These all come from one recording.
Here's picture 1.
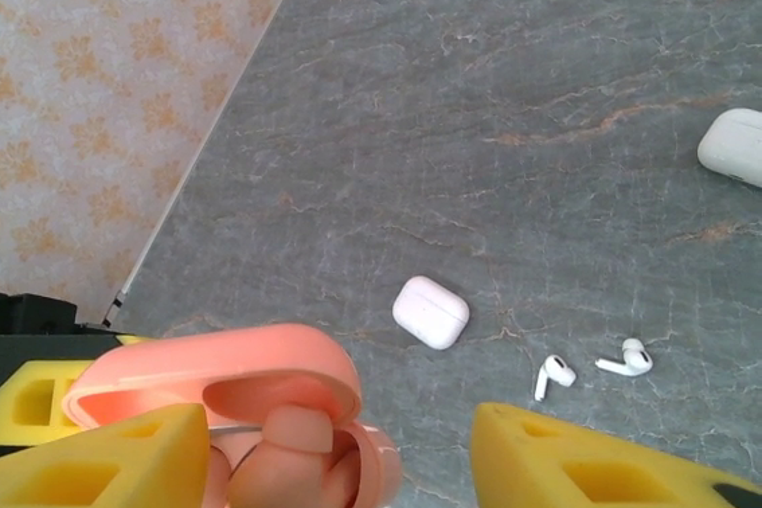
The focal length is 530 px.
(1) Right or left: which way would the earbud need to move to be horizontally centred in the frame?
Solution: left
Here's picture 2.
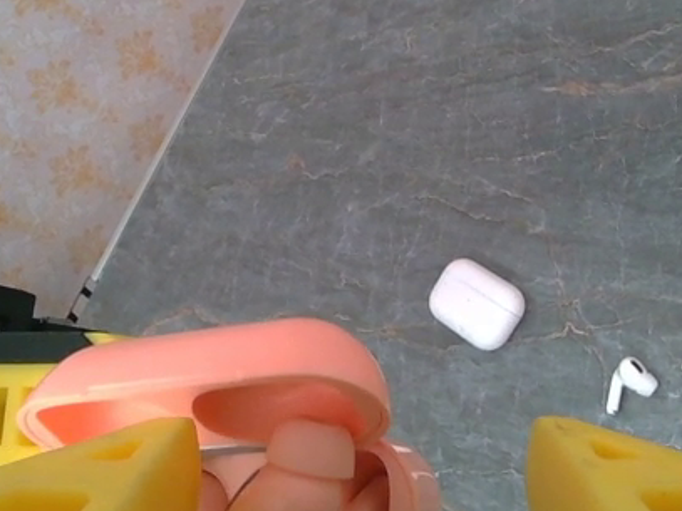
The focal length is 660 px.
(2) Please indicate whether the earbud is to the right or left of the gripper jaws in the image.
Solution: right
